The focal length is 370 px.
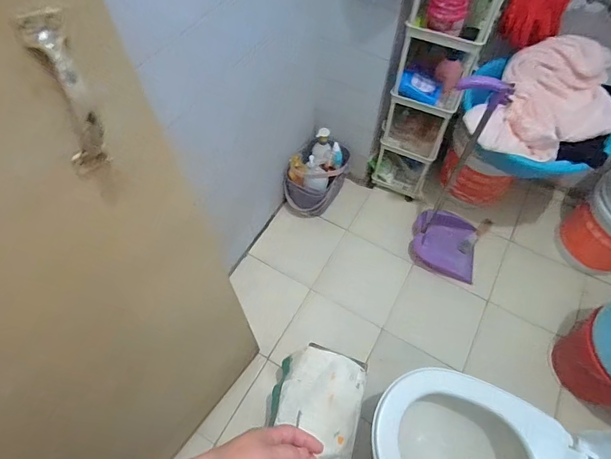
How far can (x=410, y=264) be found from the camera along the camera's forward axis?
4.770 feet

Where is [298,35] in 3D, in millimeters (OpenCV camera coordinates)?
(-22, -563, 1068)

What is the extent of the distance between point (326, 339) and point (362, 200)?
0.626 meters

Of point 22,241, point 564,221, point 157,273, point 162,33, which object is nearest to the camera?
point 22,241

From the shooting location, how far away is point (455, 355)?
1.293 meters

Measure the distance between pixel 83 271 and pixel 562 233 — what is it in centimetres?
166.3

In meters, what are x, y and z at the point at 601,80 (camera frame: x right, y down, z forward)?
(0.932, -0.470, 1.161)

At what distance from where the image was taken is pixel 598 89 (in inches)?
45.83

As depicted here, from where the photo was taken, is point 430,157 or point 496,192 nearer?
point 430,157

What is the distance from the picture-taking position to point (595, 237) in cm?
133.9

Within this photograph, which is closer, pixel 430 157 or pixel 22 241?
pixel 22 241

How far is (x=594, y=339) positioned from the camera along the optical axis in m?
1.059

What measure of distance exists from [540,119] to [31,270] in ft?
4.388

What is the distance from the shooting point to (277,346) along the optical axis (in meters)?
1.289

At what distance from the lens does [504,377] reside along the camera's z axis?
129.5 cm

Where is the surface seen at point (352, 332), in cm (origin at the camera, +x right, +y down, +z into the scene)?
(17.1, 37.3, 133.2)

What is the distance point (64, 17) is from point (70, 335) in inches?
14.40

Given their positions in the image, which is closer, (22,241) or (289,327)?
(22,241)

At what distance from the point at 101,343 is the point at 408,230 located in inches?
51.35

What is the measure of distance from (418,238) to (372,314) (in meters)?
0.357

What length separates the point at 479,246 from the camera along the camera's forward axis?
4.923 ft

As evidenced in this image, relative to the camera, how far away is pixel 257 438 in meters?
0.381

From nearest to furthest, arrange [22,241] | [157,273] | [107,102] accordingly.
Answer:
[107,102]
[22,241]
[157,273]
